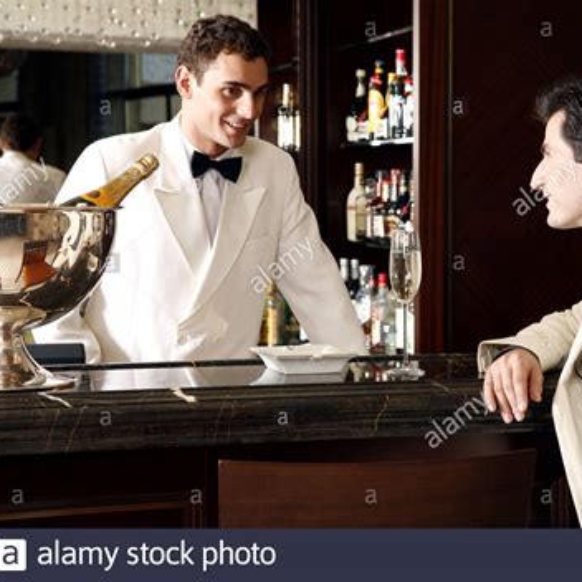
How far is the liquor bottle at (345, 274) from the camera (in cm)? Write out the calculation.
Endpoints: (347, 257), (351, 296)
Real size ≈ 15.0 cm
Size in the image = √((351 - 347)² + (296 - 257)²) = 39 px
Focal length ≈ 1210 px
Depth = focal length · real size / size in the image = 1210 · 15.0 / 39 = 465.4 cm
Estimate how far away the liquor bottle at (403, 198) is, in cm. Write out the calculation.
Endpoints: (409, 171), (408, 220)
Real size ≈ 17.1 cm
Size in the image = √((409 - 408)² + (220 - 171)²) = 49 px
Depth = focal length · real size / size in the image = 1210 · 17.1 / 49 = 422.3 cm
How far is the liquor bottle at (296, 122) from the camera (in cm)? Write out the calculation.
Endpoints: (296, 100), (296, 151)
Real size ≈ 20.6 cm
Size in the image = 151 - 100 = 51 px
Depth = focal length · real size / size in the image = 1210 · 20.6 / 51 = 488.7 cm
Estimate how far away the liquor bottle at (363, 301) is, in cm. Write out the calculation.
Endpoints: (369, 265), (366, 347)
Real size ≈ 30.4 cm
Size in the image = √((369 - 366)² + (347 - 265)²) = 82 px
Depth = focal length · real size / size in the image = 1210 · 30.4 / 82 = 448.6 cm
